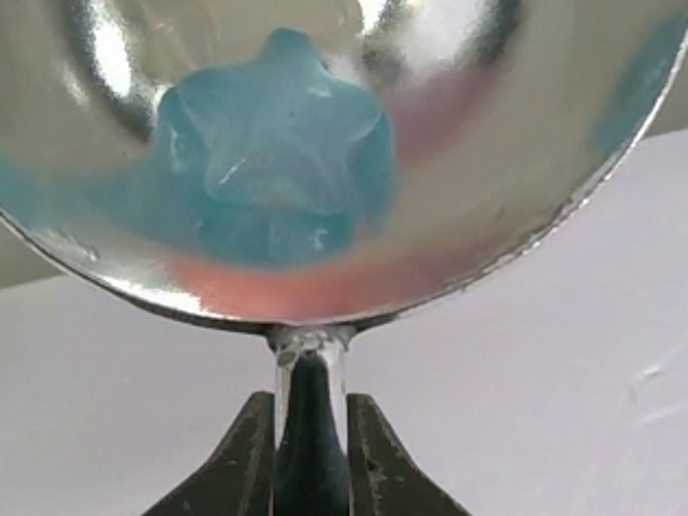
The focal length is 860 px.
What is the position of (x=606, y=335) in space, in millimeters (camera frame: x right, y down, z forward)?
(146, 44, 476)

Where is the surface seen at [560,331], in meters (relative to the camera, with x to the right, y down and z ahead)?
(0.120, 0.041, 0.476)

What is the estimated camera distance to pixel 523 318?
0.48 m

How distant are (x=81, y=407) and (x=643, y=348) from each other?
0.30m

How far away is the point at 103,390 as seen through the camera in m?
0.44

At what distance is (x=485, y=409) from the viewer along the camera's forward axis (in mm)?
449

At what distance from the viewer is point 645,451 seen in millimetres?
443

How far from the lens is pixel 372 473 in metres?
0.10

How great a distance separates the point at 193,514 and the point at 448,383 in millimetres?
374

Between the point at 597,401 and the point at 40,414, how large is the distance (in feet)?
0.96

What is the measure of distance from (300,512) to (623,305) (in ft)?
1.37

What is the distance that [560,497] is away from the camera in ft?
1.40

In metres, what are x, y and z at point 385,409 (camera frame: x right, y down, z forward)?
(0.022, 0.080, 0.445)

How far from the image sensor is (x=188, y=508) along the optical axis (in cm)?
9.2

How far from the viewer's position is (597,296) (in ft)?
1.60

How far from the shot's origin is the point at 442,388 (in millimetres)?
454
